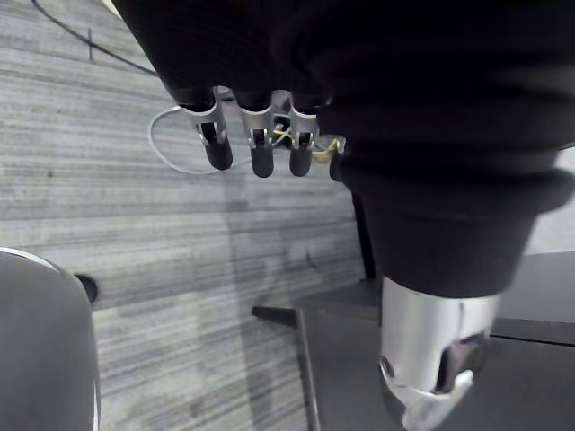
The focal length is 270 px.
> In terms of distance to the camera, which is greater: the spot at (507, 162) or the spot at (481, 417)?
The spot at (481, 417)
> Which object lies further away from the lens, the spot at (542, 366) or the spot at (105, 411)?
The spot at (105, 411)
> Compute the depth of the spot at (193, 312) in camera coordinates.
603 millimeters
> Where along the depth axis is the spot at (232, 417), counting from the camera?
607 millimeters
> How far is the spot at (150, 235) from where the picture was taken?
582 millimeters
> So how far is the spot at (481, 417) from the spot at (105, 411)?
586 millimeters
